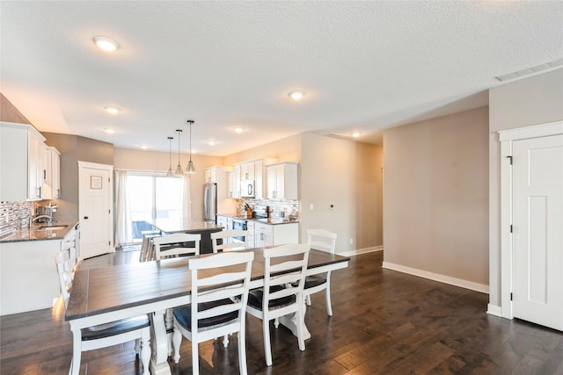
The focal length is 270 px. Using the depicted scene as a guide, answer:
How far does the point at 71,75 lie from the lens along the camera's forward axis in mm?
2742

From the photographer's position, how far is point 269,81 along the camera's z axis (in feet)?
9.67

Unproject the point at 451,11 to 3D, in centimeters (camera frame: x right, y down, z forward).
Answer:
(116, -120, 182)

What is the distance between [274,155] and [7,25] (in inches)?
181

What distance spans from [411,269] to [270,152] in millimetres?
3754

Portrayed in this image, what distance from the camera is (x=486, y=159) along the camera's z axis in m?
3.84

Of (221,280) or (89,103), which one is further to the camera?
(89,103)

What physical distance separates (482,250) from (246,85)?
158 inches

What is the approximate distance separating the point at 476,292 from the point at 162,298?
4.20 m

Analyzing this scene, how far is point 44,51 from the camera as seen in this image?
7.47 ft

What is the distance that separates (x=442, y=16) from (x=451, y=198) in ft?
10.4

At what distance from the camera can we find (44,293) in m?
3.34

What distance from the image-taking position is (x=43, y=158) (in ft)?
13.8

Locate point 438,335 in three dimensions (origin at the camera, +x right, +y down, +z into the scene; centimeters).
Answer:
(156, 147, 266)

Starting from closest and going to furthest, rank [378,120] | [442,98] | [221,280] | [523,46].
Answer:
[221,280] < [523,46] < [442,98] < [378,120]

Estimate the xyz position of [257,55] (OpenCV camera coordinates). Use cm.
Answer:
(-22, -119, 240)

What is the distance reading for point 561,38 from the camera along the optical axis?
2.16m

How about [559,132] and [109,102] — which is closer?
[559,132]

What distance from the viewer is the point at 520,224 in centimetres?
294

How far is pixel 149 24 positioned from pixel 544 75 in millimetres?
3768

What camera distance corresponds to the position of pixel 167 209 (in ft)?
26.1

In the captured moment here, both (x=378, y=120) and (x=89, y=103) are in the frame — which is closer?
(x=89, y=103)

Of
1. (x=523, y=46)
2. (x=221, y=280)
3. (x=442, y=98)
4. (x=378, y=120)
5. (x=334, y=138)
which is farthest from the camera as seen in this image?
(x=334, y=138)
